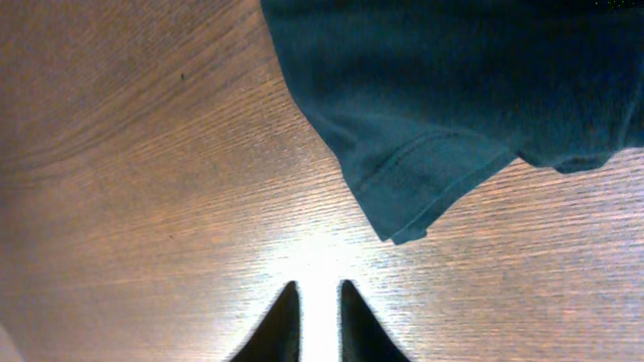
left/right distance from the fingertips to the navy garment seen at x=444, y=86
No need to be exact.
45 mm right

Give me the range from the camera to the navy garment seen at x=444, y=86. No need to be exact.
119 mm

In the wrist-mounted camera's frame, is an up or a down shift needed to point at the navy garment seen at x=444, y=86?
Up

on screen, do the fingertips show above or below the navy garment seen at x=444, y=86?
Below

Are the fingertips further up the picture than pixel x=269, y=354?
Yes

